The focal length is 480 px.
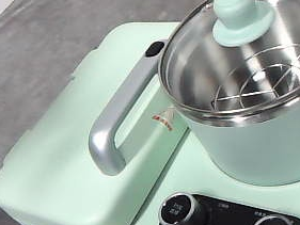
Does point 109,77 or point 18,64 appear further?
point 18,64

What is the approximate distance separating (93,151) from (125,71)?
13.0 centimetres

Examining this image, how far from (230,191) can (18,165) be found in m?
0.219

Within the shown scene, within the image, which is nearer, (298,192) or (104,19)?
(298,192)

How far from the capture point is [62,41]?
32.82 inches

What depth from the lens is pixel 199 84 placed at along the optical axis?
15.28 inches

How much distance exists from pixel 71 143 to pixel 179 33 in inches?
6.28

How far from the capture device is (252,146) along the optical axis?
0.341m

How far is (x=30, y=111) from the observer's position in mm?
732

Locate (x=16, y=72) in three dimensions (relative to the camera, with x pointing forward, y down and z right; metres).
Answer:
(0.831, -0.066, -0.213)

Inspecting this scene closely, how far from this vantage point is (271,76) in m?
0.355

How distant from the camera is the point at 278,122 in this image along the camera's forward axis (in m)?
0.319

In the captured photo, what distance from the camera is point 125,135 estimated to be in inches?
16.75

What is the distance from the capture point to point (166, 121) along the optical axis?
44.6cm

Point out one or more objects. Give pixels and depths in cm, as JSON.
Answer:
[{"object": "steel rack", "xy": [258, 82], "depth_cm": 35.8}, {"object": "lid", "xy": [240, 48], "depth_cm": 36.8}, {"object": "small steamer", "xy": [285, 107], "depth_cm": 31.1}]

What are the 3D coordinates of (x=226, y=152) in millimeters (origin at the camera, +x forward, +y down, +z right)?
(365, 31, 58)

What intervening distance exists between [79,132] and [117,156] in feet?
0.270

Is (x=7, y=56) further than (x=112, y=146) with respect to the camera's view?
Yes
